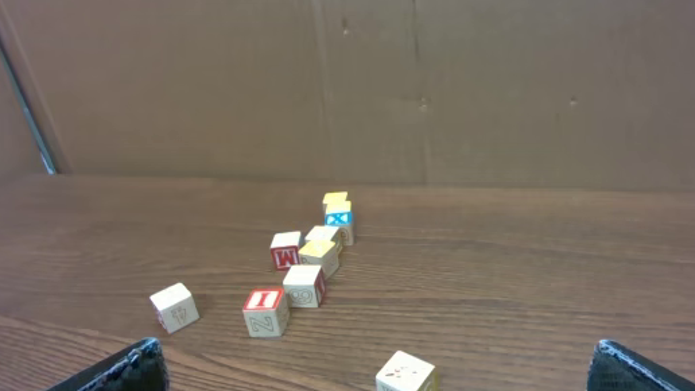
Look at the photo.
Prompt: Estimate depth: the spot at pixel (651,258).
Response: roughly 0.410 m

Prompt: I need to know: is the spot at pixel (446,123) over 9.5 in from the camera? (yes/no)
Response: yes

